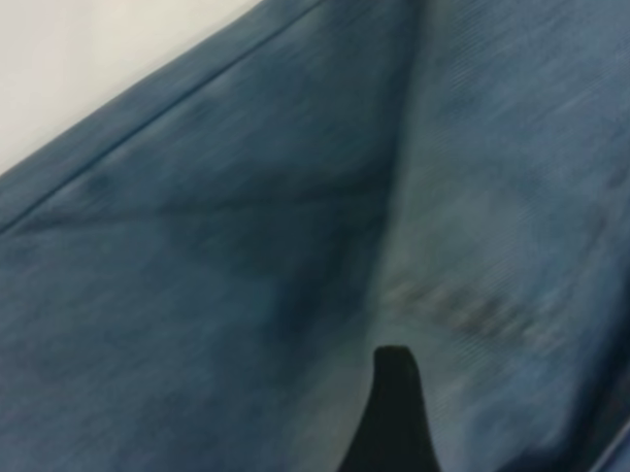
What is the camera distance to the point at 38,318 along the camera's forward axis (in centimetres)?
20.2

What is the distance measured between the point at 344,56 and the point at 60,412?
14.5 cm

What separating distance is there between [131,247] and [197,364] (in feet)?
0.141

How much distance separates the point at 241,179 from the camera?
205 millimetres

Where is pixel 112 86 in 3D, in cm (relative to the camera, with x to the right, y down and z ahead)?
(-6.7, -5.0, 21.5)

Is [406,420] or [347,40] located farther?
[347,40]

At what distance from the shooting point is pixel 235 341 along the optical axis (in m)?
0.200

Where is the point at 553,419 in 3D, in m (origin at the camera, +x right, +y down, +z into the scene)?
(0.077, 0.059, 0.203)

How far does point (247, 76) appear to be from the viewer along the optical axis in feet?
0.686

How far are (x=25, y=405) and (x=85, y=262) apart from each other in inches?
1.87

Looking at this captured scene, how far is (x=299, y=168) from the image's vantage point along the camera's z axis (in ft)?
0.673

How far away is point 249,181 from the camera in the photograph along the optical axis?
20.5 cm

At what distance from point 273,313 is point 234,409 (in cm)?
3.2

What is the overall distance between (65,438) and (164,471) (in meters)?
0.032

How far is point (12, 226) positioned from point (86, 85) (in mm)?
52

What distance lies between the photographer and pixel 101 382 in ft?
0.655

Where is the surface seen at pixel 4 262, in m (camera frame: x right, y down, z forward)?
(-0.098, 0.008, 0.204)

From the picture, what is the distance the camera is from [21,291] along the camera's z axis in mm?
203

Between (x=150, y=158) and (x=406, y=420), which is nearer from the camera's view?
(x=406, y=420)

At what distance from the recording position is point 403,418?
97mm
